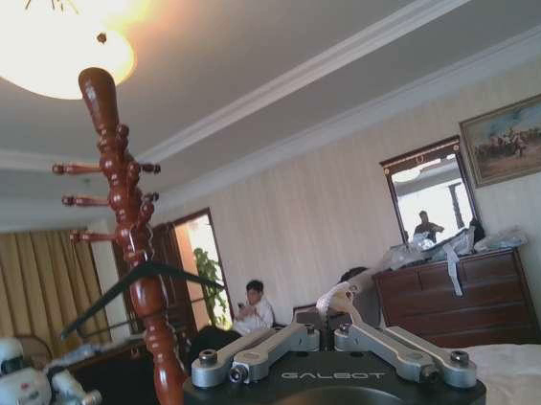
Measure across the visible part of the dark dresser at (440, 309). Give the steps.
Physical size ≈ 112.9 cm
Opposite edges: (385, 319), (529, 294)
Size in pixels = √((529 - 385)² + (319 - 294)²) = 146 px
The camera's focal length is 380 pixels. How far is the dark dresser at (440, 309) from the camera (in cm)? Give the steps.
Distance from the camera = focal length · physical size / size in pixels = 380 · 112.9 / 146 = 293.8 cm
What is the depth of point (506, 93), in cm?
315.2
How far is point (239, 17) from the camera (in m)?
2.20
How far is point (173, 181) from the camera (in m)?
4.74
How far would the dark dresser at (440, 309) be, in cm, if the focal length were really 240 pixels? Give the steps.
Distance from the camera = focal length · physical size / size in pixels = 240 · 112.9 / 146 = 185.6 cm
